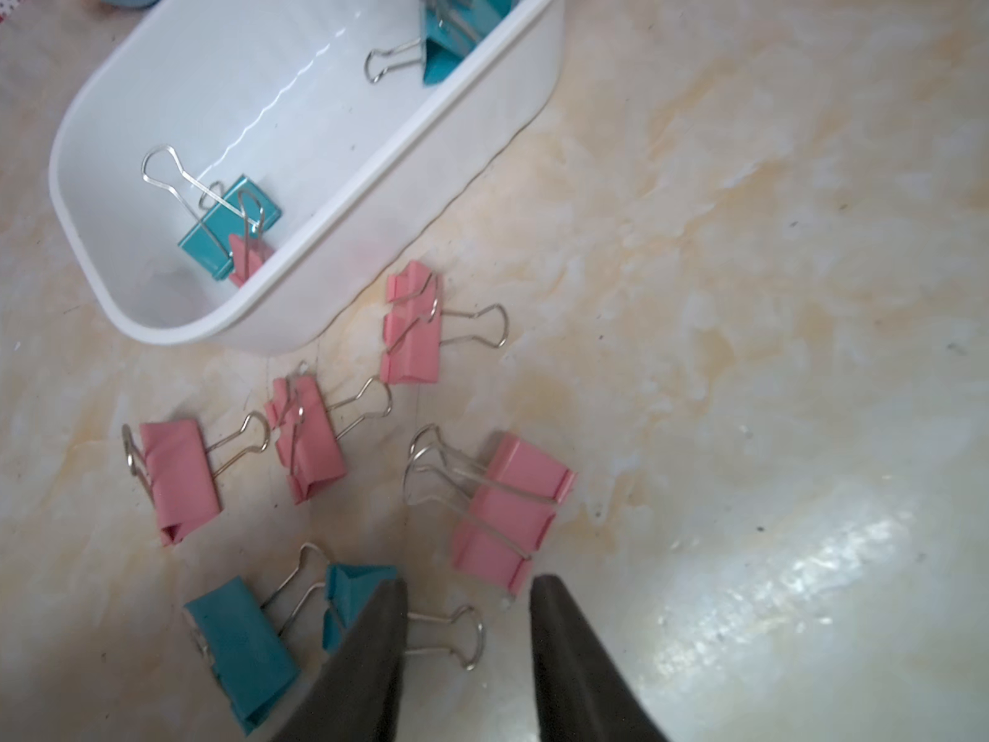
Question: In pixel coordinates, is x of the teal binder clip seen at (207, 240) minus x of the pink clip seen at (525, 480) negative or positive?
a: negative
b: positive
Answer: a

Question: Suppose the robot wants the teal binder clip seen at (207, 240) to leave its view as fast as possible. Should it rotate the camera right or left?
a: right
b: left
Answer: a

